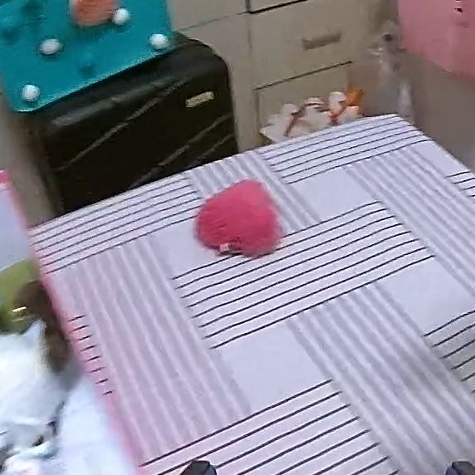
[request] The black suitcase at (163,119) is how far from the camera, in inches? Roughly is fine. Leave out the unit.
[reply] 38
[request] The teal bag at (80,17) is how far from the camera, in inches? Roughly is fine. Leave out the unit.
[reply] 31
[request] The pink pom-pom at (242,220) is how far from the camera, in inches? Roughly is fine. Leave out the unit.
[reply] 17
